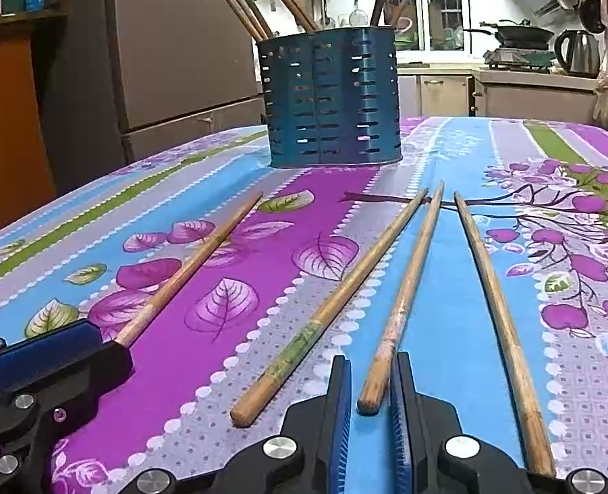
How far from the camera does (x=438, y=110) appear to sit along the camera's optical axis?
8.988 ft

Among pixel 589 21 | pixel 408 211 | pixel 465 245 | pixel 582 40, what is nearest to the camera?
pixel 465 245

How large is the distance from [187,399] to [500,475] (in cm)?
10.5

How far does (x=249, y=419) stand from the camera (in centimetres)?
11.9

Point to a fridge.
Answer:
(167,1)

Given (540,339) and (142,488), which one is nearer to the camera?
(142,488)

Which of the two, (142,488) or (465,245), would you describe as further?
(465,245)

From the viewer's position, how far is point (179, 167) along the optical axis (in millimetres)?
532

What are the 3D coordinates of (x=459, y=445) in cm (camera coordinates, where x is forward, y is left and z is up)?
(7.4, -3.1, -4.1)

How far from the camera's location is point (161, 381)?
0.14 meters

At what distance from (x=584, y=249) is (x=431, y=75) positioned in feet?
9.46

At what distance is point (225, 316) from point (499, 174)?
264 millimetres

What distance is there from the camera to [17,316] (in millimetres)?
210

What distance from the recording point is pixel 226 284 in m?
0.21

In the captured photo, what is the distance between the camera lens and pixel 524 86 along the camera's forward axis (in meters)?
1.31

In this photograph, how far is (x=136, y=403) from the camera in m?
0.13

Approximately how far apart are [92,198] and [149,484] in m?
0.47

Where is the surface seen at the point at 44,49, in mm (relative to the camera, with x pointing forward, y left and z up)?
(899, 745, 542)
